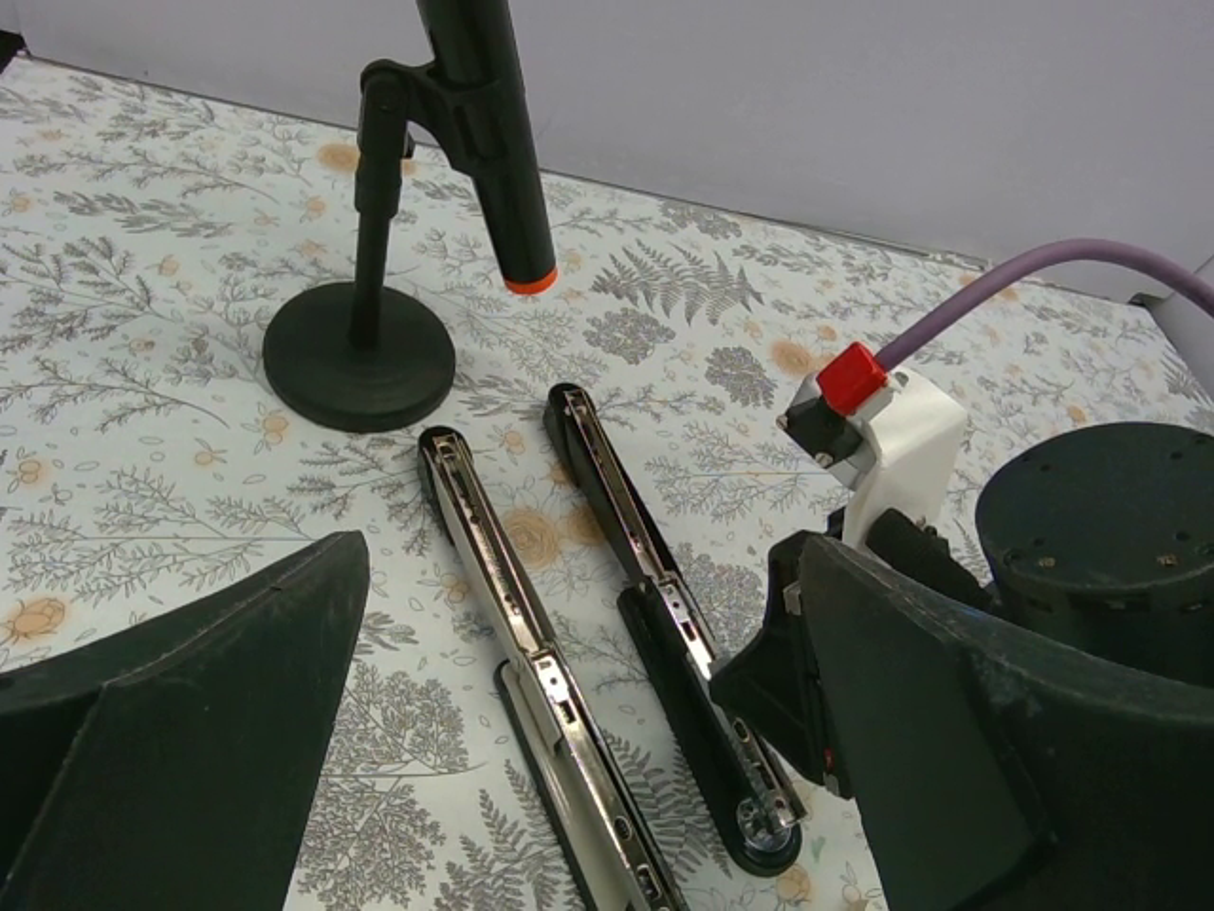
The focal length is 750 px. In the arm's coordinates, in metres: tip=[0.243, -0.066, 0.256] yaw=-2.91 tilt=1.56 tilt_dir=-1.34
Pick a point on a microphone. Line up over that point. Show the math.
Microphone: pixel (469, 33)
Where the gripper would land: (422, 824)
Gap right in the image ≈ -0.050 m (measured parallel to the ground, though from here the point appears right of the landing spot)
Gap up in the image ≈ 0.247 m
Image right, in the arm's axes = (cos(yaw), sin(yaw)) = (cos(-2.91), sin(-2.91)) = (-0.973, -0.230)
Image up, in the arm's axes = (-sin(yaw), cos(yaw)) = (0.230, -0.973)
Move = gap right × image right + gap up × image up = -0.050 × (-0.973, -0.230) + 0.247 × (0.230, -0.973) = (0.105, -0.229) m
New position = tip + move = (0.243, -0.066) + (0.105, -0.229) = (0.348, -0.295) m
Length of the move = √(0.105² + (-0.229)²) = 0.252 m
Lined up before the move (within 0.02 m)? 0.252 ≥ 0.02, so no
